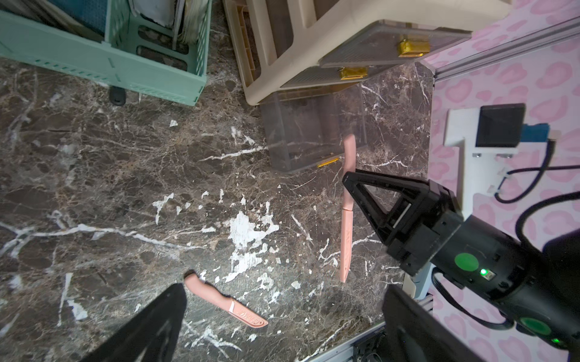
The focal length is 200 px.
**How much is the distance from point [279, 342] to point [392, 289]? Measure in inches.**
15.2 in.

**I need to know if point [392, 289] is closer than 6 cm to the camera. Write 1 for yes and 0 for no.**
0

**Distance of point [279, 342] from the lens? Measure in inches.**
15.1 in.

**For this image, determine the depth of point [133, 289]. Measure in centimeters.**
26.2 cm.

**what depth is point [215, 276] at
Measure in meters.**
0.316 m.

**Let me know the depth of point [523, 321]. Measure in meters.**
0.156 m.

